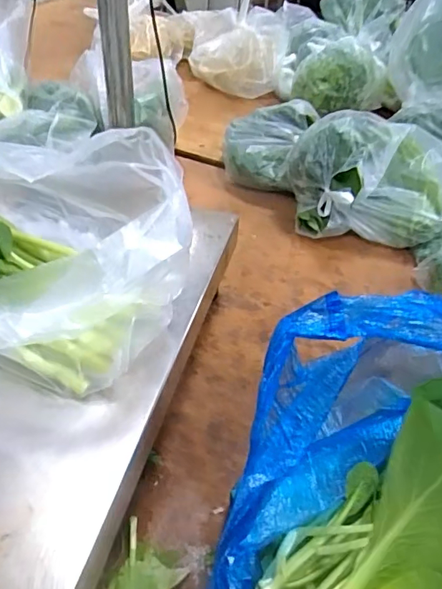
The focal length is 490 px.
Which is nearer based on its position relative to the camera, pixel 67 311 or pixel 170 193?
pixel 67 311

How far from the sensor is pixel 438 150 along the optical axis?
0.819m

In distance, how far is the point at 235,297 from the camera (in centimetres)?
78.8

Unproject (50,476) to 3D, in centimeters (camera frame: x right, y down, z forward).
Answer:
(-13.5, 14.4, 39.9)

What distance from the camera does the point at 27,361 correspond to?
0.450 m

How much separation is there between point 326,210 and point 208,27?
43.17 inches

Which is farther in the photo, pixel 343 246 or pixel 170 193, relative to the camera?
pixel 343 246

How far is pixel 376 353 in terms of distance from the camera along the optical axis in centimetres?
48.3

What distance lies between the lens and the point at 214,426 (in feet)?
1.974

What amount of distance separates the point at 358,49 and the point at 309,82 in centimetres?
14.0

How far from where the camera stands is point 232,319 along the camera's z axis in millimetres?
745

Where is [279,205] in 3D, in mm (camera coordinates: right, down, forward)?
(121, -183, 992)

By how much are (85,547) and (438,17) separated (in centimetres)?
126.9

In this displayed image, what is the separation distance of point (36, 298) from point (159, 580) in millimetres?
290

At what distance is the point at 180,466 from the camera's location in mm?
563

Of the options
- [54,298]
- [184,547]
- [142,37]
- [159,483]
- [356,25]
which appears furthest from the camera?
[142,37]

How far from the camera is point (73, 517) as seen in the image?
0.374m

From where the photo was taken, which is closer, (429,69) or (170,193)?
(170,193)

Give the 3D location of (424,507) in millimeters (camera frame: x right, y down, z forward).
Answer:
(84, 88, 202)

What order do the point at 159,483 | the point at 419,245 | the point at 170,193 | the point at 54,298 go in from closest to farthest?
the point at 54,298
the point at 170,193
the point at 159,483
the point at 419,245

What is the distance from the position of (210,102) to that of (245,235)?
82.2cm

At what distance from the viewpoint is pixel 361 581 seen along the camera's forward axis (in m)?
0.206

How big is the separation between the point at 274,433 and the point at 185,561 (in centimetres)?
18.4
